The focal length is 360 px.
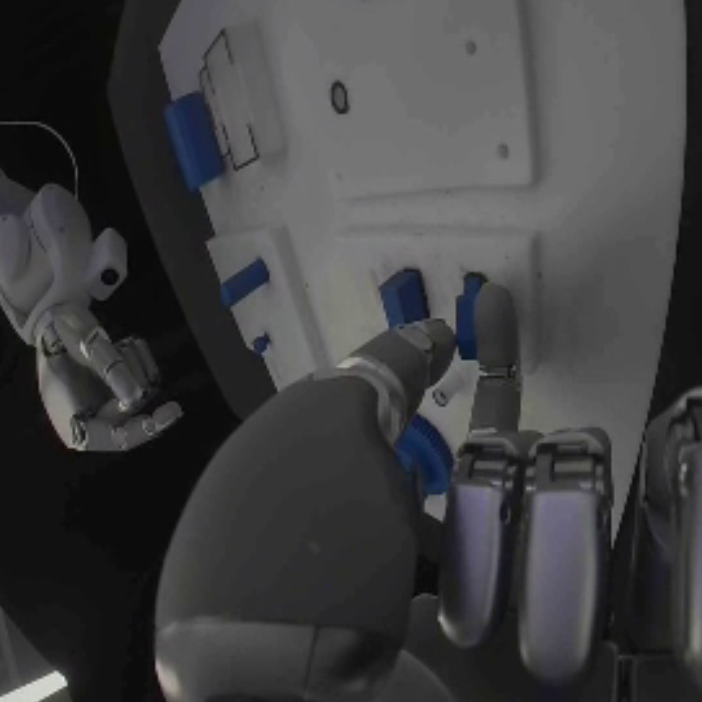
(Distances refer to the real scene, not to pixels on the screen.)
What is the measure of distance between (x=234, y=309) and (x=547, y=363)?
322 millimetres

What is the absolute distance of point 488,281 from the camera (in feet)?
0.444

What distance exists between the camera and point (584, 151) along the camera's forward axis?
92 millimetres

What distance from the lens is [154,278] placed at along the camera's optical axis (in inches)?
27.09

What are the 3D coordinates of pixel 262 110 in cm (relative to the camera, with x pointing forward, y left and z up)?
(19.6, 5.8, 11.6)

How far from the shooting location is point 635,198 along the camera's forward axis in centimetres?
8.5

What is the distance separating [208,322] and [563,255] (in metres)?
0.556

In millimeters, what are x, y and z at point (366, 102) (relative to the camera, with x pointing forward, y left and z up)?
(143, -3, 88)

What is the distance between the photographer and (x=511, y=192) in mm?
120

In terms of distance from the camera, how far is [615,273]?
0.327 ft

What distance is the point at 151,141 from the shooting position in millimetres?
431

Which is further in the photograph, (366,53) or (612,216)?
(366,53)

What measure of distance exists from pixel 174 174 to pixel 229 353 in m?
0.233

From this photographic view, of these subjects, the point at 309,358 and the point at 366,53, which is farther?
the point at 309,358

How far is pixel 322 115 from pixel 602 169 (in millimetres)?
131

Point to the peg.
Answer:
(467, 317)

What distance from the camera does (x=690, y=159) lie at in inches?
2.66

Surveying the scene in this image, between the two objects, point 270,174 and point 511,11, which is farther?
point 270,174
